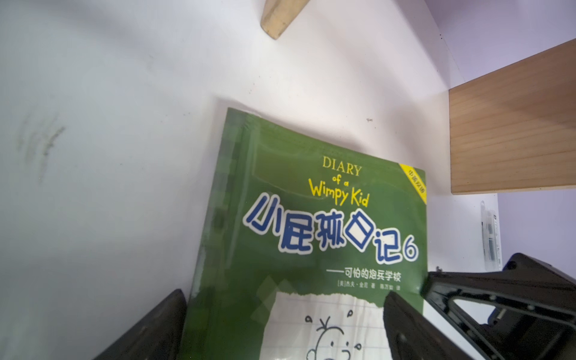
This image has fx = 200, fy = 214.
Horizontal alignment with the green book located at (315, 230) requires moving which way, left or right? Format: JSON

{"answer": "right"}

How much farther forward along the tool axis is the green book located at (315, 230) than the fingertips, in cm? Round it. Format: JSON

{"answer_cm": 3}

